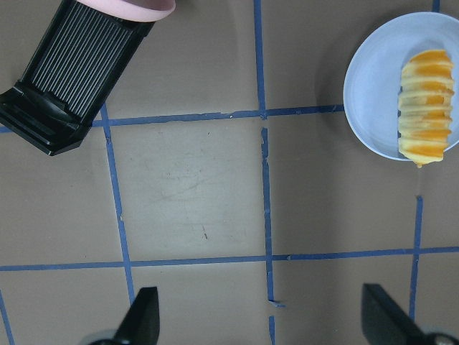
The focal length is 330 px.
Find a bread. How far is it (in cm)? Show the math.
Pixel: (427, 108)
Endpoints: (426, 50), (426, 164)
Apparent span = 164 - 50 = 114 px
Real span ≈ 15.0 cm
Distance = focal length · real span / apparent span = 330 · 15.0 / 114 = 43.4 cm
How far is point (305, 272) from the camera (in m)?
0.560
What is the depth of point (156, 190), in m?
0.532
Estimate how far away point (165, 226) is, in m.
0.547
